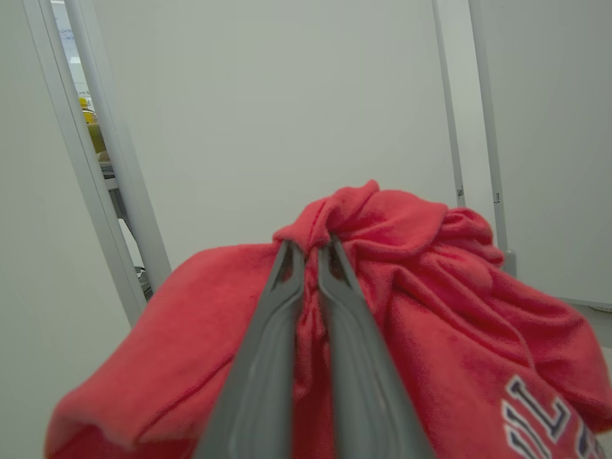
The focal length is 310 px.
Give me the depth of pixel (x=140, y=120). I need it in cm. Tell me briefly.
The range from the camera to pixel (x=140, y=120) is 50.4 cm.
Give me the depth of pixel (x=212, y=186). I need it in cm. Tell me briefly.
The range from the camera to pixel (x=212, y=186) is 57.2 cm.
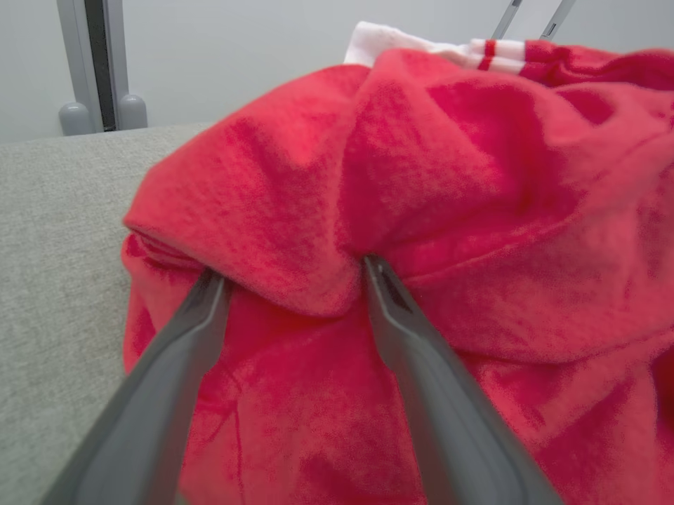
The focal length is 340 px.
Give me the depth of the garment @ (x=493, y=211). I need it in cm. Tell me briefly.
The range from the camera to the garment @ (x=493, y=211) is 9.7 cm.
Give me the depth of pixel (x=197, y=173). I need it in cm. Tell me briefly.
The range from the camera to pixel (x=197, y=173) is 9.0 cm.
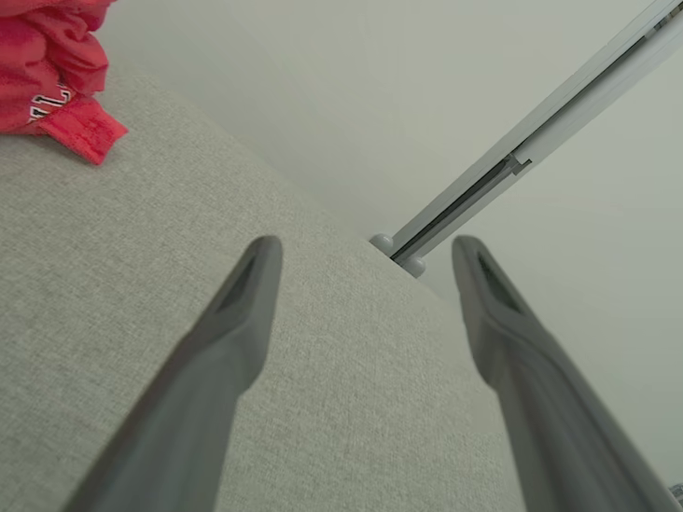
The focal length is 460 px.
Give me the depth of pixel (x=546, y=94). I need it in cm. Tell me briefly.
The range from the camera to pixel (x=546, y=94) is 66.3 cm.
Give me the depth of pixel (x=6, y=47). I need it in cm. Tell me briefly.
The range from the camera to pixel (x=6, y=47) is 21.3 cm.
